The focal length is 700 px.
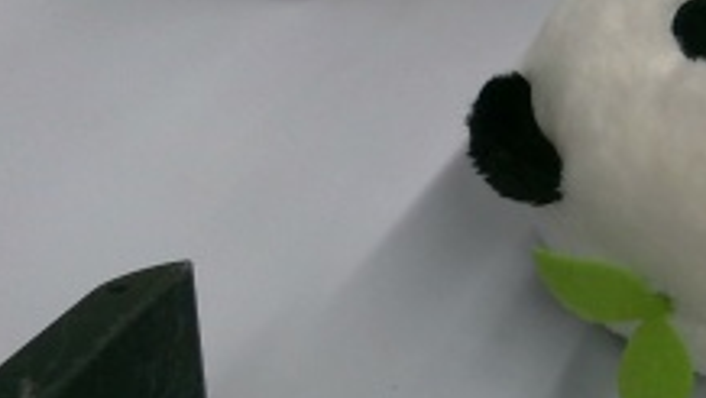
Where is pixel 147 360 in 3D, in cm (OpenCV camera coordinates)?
(-2.3, 1.9, 8.2)

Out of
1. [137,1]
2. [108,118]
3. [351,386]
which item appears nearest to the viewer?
[351,386]

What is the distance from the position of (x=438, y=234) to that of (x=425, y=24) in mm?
109

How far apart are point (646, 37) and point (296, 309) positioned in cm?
12.9

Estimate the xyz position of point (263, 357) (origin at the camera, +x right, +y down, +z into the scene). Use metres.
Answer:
(-0.026, 0.048, 0.214)

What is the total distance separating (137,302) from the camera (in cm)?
8.2

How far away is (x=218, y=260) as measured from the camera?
0.772 ft

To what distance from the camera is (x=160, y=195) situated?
0.830 feet

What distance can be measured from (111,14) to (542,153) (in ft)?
0.708

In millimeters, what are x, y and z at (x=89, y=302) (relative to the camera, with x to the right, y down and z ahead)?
(-30, 12, 85)

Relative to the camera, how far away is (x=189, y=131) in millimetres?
271

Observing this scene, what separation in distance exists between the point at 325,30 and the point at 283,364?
0.150 m

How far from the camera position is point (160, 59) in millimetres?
295

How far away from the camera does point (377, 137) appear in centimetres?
26.5

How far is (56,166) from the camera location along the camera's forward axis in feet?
0.864

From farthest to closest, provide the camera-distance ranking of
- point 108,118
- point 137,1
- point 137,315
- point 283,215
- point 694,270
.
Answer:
point 137,1 → point 108,118 → point 283,215 → point 694,270 → point 137,315

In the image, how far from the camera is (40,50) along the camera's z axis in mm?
301

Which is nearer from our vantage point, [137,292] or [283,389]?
[137,292]

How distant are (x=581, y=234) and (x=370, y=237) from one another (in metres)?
0.087

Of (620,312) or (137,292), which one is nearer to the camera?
(137,292)

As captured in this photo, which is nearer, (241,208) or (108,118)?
(241,208)

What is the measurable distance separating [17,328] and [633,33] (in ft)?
0.642

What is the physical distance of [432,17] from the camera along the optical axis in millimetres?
307
